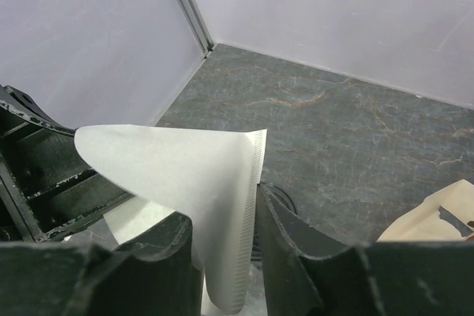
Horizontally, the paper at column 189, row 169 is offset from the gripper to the left.
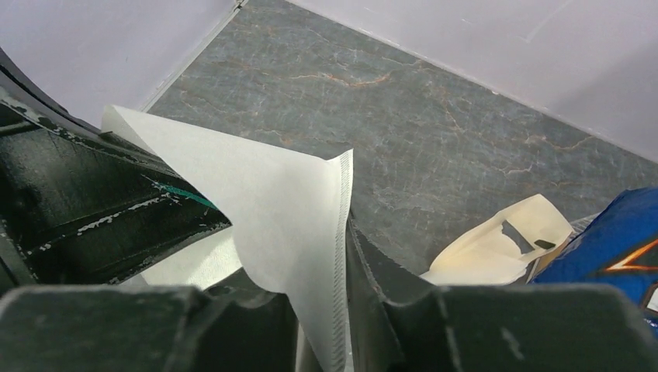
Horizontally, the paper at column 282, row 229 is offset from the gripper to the left.
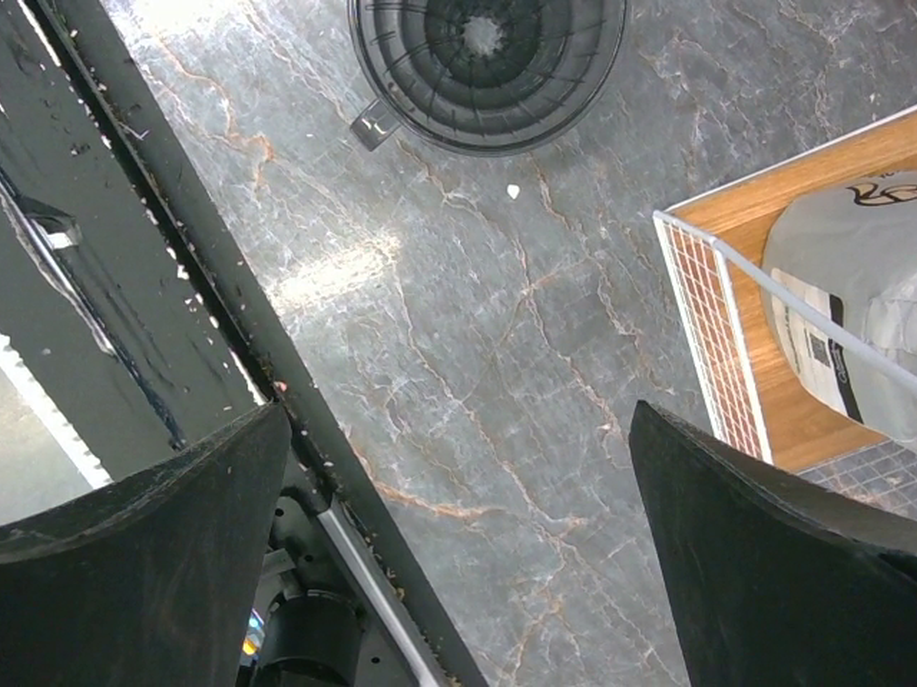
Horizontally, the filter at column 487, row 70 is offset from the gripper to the right.
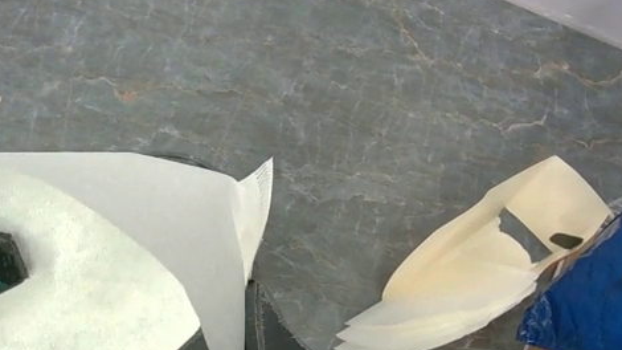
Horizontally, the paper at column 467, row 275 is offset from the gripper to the right.
